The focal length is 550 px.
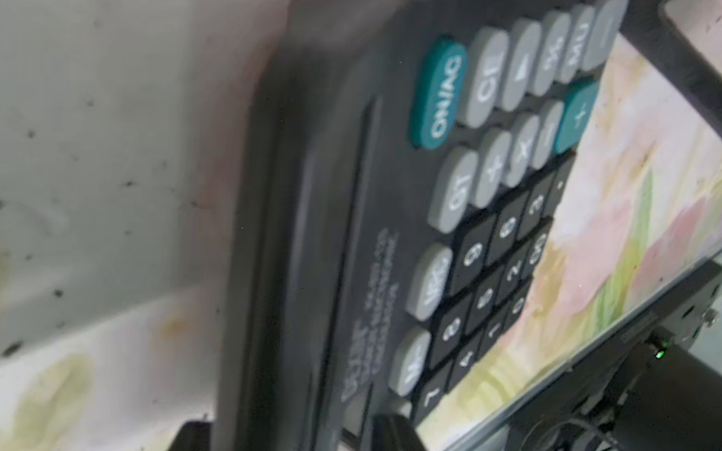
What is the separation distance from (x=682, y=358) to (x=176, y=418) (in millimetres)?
287

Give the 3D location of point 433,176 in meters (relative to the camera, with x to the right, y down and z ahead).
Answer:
(0.013, -0.009, 0.104)

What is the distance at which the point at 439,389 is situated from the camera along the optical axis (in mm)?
148

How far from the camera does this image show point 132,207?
0.324ft

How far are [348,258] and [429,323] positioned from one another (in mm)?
47

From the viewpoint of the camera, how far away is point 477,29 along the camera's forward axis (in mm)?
98

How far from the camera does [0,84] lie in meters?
0.07

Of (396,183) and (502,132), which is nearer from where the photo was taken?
(396,183)

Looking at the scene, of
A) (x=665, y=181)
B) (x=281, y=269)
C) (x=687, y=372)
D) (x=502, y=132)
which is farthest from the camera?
(x=687, y=372)

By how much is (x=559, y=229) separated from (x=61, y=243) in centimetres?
18.3

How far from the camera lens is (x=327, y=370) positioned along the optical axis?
9.4 cm

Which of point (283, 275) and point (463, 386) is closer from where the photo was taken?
point (283, 275)

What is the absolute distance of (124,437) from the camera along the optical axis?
12.8 centimetres

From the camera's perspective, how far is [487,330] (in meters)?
0.16

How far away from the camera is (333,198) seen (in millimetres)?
78

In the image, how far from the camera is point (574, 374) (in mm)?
309

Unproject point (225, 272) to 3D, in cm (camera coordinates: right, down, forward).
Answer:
(-3.1, 0.9, 12.3)

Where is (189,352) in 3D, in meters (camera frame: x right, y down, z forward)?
(-0.040, 0.027, 0.128)

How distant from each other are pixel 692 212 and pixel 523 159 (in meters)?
0.24

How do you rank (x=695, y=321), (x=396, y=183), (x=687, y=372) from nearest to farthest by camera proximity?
(x=396, y=183), (x=687, y=372), (x=695, y=321)

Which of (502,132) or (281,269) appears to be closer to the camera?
(281,269)

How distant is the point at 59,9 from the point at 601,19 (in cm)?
12.3
